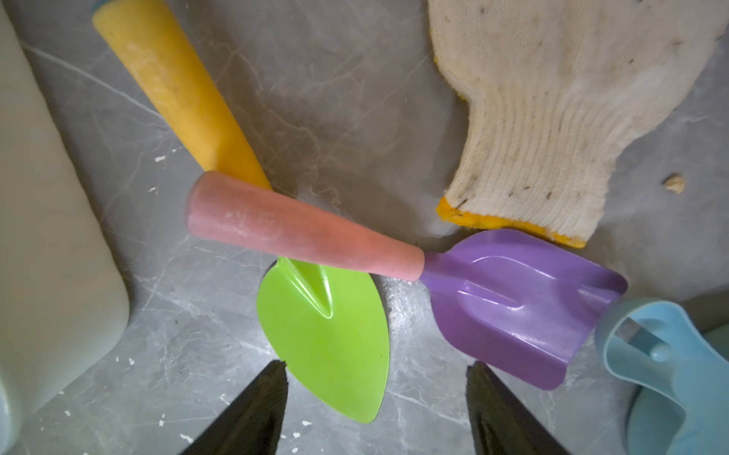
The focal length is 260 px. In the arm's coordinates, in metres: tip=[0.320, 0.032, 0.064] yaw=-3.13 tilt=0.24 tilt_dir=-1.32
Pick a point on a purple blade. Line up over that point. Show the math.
Purple blade: at (520, 299)
Going straight down, the gripper lands at: (374, 302)
Gap right in the image: about 0.078 m
Gap up in the image: about 0.004 m
Image right, in the arm's axes = (cos(yaw), sin(yaw)) = (cos(-3.13), sin(-3.13)) = (-1.000, -0.012)
Image up, in the arm's axes = (-sin(yaw), cos(yaw)) = (0.012, -1.000)
Move = gap right * image right + gap up * image up = 0.078 * (-1.000, -0.012) + 0.004 * (0.012, -1.000) = (-0.078, -0.005) m
Target = tip + move = (0.320, 0.032) + (-0.078, -0.005) = (0.242, 0.027) m
Distance to move = sqrt((-0.078)^2 + (-0.005)^2) = 0.078 m
Lined up already (within 0.02 m)? 0.078 >= 0.02, so no
